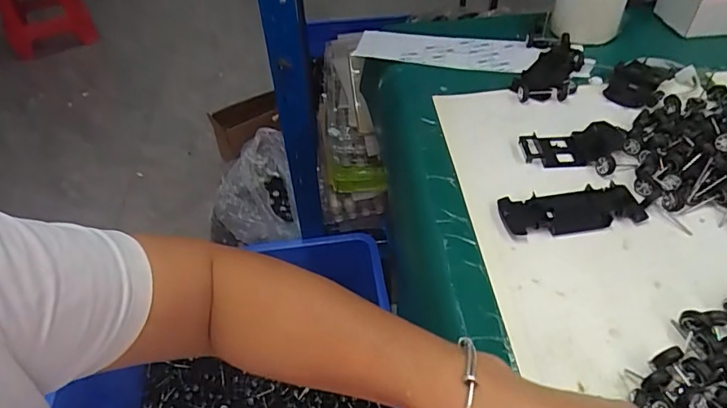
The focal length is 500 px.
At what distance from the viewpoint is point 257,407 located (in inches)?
35.12

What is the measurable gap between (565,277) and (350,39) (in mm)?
761

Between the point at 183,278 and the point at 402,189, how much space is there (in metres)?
0.682

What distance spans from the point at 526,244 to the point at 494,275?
0.044 m

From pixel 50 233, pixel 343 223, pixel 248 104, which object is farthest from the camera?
pixel 248 104

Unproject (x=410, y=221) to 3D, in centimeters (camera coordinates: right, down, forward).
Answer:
(9.6, 3.6, 102.1)

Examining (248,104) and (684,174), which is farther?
(248,104)

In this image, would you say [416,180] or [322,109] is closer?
[416,180]

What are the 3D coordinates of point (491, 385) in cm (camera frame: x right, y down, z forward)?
(7.0, 9.9, 27.1)

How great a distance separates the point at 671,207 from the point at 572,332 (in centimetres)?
17.6

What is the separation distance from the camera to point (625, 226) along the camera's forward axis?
17.20 inches

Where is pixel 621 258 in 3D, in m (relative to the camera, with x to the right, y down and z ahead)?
(0.214, 0.045, 0.411)

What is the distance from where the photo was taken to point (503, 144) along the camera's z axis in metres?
0.518

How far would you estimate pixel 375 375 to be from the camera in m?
0.289

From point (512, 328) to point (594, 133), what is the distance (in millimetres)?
252

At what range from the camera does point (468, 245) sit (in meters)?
0.427

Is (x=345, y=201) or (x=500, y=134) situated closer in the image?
(x=500, y=134)

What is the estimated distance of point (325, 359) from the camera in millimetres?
300

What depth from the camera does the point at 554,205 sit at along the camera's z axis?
458mm

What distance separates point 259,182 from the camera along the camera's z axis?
50.91 inches

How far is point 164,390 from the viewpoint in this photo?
1121 millimetres

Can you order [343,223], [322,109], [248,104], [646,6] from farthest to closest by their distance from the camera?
[248,104]
[322,109]
[343,223]
[646,6]

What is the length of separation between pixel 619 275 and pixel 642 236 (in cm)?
5.6
